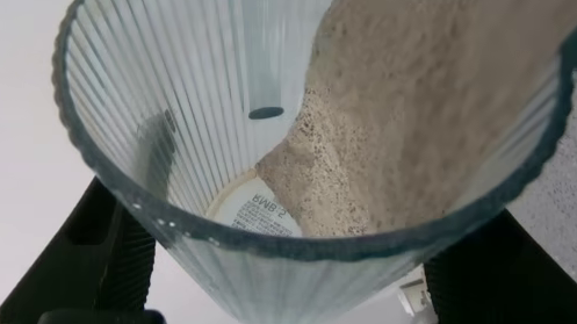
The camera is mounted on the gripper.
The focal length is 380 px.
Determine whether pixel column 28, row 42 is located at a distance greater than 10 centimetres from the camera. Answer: yes
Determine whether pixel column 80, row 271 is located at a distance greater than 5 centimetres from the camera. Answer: yes
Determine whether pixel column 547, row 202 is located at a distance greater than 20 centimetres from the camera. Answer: yes
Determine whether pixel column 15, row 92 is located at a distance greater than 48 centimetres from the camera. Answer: no
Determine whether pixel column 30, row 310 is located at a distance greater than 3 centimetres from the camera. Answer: yes
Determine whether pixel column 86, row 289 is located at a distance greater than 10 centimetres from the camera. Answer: no
